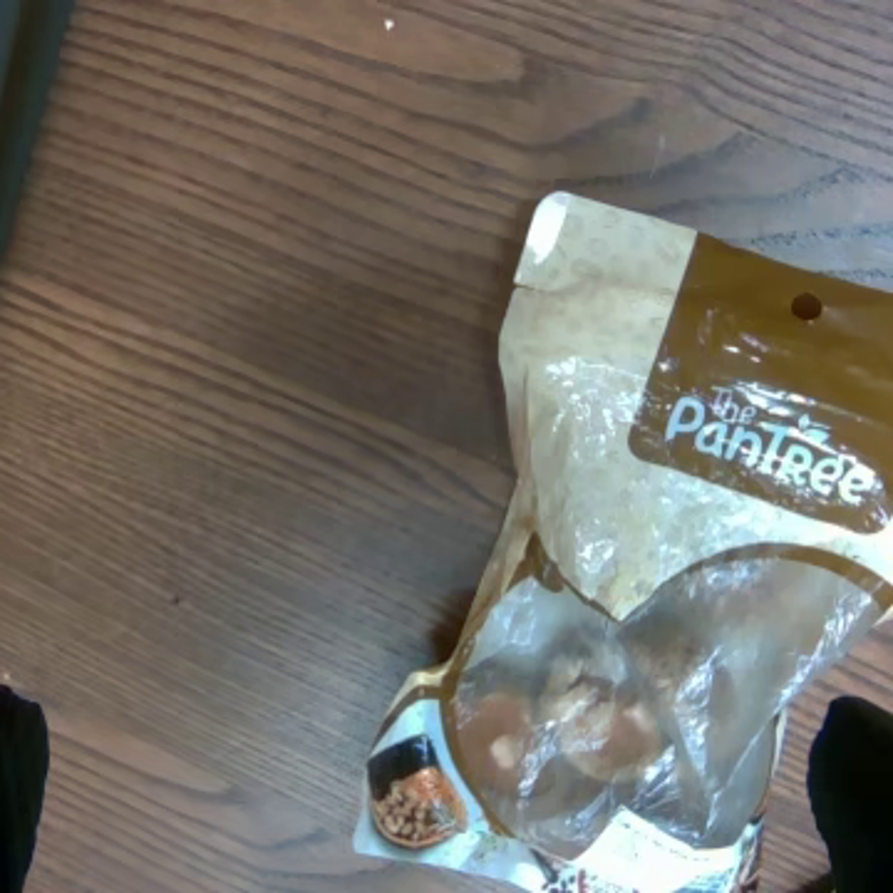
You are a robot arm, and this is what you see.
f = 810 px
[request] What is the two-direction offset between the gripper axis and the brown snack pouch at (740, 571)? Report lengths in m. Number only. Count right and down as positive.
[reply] +0.090, +0.058
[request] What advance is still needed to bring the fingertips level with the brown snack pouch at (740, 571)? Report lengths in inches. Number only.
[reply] 4.6
